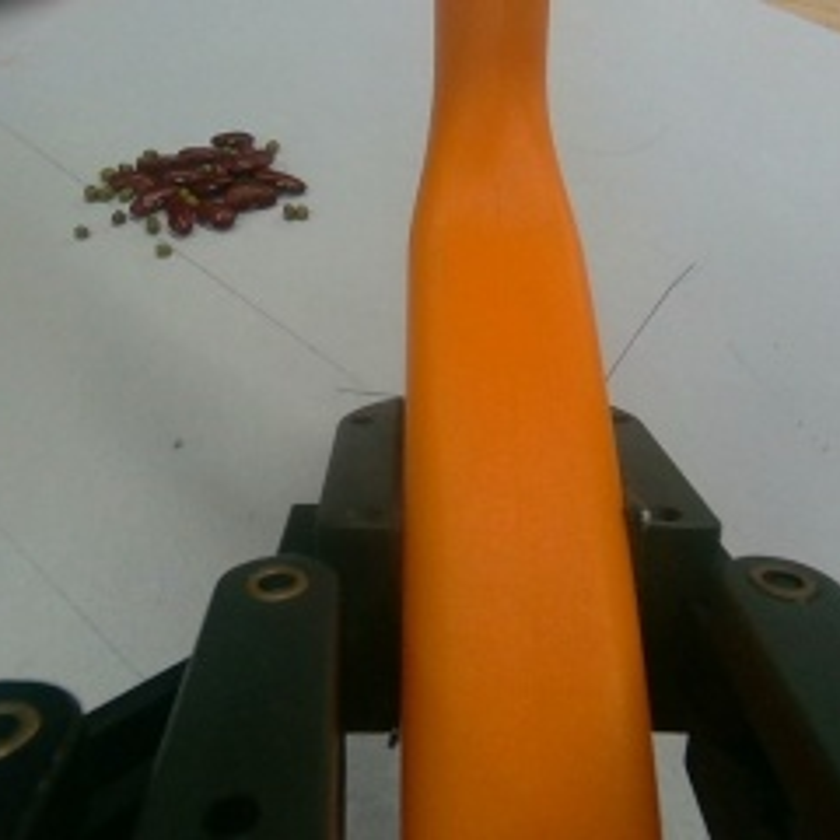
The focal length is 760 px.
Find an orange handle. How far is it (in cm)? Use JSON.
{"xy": [526, 747], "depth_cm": 6.6}
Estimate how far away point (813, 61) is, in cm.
33.3
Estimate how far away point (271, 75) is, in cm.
30.1
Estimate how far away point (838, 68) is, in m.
0.33
